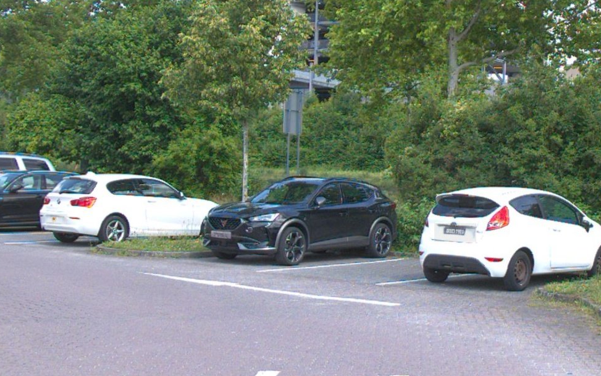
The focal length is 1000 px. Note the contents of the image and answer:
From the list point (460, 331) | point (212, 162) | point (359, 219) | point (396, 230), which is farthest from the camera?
point (212, 162)

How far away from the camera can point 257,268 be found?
55.4 ft

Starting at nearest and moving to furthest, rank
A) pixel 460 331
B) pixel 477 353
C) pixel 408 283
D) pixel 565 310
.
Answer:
pixel 477 353 → pixel 460 331 → pixel 565 310 → pixel 408 283

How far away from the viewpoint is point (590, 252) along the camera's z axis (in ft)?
51.9

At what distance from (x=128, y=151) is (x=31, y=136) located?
11.1 feet

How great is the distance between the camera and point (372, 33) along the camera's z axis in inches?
1298

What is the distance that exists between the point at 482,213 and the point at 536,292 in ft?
4.59

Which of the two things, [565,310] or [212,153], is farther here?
[212,153]

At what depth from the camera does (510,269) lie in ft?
46.7

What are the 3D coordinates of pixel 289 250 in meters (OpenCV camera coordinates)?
(-0.19, 1.05, 17.80)

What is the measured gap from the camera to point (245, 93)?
2121 centimetres

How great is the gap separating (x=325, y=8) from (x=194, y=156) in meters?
10.6

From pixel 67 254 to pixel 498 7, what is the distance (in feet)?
61.7

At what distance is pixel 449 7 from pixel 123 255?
17490mm

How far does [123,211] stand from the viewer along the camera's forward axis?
68.2 ft

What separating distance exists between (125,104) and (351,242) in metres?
16.0

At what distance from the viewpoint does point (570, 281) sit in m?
14.3

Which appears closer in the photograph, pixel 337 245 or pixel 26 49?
pixel 337 245

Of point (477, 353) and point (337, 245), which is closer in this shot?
point (477, 353)

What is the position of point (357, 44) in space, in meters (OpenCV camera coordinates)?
(2.12, -5.01, 36.52)

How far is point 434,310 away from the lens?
1191 centimetres

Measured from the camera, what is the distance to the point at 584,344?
947 cm

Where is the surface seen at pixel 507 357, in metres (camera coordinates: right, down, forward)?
(1.84, 1.44, 8.77)
